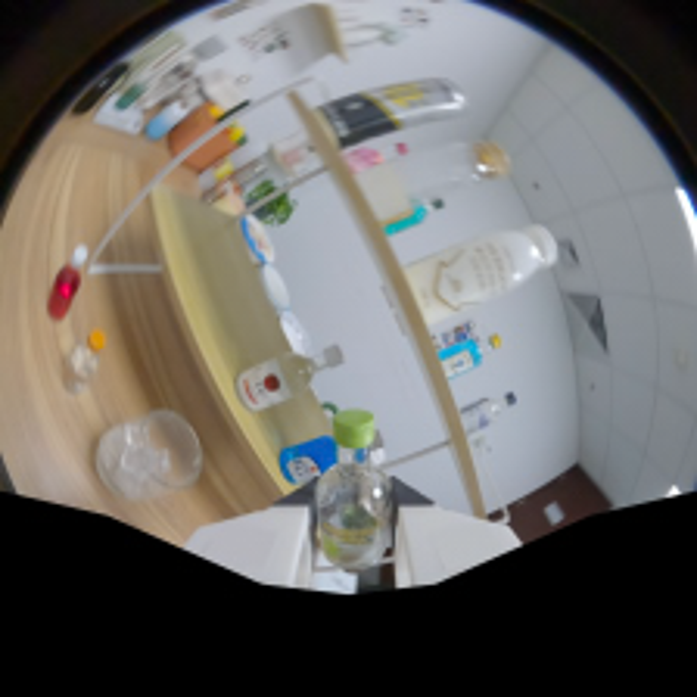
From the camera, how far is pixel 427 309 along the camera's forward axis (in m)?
0.194

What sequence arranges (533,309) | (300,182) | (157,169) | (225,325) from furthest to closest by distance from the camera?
(533,309), (157,169), (300,182), (225,325)

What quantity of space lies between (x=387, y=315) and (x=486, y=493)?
2.083 metres

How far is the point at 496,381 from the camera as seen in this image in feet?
6.614

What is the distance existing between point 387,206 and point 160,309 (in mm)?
368

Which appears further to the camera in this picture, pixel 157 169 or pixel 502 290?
pixel 157 169

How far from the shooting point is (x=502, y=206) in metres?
1.725

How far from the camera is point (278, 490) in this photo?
0.732 ft

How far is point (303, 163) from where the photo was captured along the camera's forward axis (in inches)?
50.08

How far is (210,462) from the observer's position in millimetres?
334

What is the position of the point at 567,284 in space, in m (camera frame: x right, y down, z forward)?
(1.803, -0.542, 1.631)

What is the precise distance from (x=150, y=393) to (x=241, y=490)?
0.667 feet

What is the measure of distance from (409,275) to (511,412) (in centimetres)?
240.6

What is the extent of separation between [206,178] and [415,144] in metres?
1.749

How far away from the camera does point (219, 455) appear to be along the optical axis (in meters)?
0.360

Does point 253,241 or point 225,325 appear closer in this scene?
point 225,325

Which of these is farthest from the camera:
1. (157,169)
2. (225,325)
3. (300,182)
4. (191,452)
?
(157,169)

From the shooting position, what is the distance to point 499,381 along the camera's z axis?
201.3 cm

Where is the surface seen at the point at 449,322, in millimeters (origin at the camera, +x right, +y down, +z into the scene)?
(766, -216, 1963)

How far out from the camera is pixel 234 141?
534 millimetres

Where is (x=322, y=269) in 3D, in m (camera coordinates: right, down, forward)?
(-0.199, -0.609, 1.968)

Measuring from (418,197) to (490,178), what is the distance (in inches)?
3.15

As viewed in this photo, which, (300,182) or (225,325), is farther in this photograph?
(300,182)
